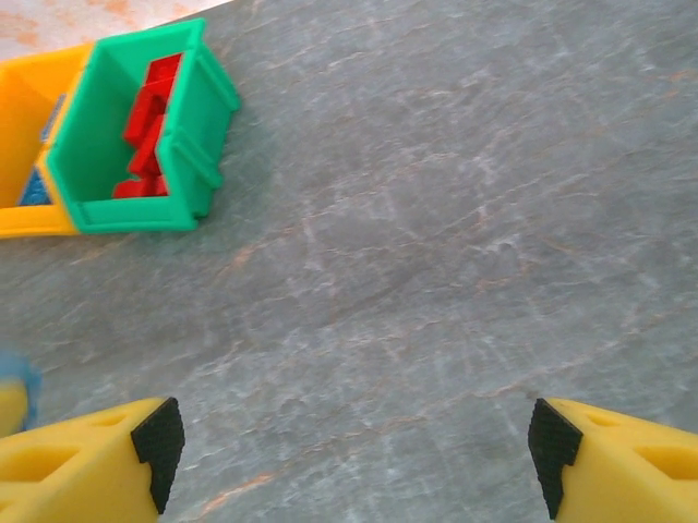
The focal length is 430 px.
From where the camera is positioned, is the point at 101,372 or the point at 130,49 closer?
the point at 101,372

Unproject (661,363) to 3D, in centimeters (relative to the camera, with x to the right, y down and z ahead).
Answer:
(18.0, 6.2, 24.7)

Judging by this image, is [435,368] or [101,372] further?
[101,372]

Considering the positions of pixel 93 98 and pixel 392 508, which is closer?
pixel 392 508

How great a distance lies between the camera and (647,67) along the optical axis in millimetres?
322

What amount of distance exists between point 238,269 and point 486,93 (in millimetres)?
253

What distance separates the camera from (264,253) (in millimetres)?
352

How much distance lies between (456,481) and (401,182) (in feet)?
0.704

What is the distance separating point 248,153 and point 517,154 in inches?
9.36

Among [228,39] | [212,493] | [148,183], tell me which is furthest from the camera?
[228,39]

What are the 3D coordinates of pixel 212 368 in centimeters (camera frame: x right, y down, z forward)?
(-10.8, 8.5, 32.5)

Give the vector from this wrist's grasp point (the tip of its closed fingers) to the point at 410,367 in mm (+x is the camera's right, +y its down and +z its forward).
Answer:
(38, 38, 192)

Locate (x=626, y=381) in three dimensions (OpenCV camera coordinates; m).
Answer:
(0.160, 0.073, 0.248)

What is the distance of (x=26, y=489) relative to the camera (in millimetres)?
58

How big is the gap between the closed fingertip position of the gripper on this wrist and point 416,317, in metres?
0.209

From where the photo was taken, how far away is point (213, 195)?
1.287 feet

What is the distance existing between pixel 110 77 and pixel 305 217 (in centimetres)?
24.3

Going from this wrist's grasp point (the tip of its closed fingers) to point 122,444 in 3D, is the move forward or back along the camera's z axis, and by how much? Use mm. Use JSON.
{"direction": "back", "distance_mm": 22}

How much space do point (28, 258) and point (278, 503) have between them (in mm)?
358

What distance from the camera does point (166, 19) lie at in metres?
0.544

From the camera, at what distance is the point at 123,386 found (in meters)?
0.341

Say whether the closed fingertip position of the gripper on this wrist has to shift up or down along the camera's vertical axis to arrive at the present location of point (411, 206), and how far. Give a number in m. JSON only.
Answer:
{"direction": "up", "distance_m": 0.075}

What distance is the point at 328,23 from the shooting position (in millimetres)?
441

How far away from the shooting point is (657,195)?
0.284 meters

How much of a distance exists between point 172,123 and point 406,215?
193 mm

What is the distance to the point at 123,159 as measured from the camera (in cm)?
41.8

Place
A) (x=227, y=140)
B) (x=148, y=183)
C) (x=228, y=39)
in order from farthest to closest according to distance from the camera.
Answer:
(x=228, y=39) > (x=227, y=140) > (x=148, y=183)
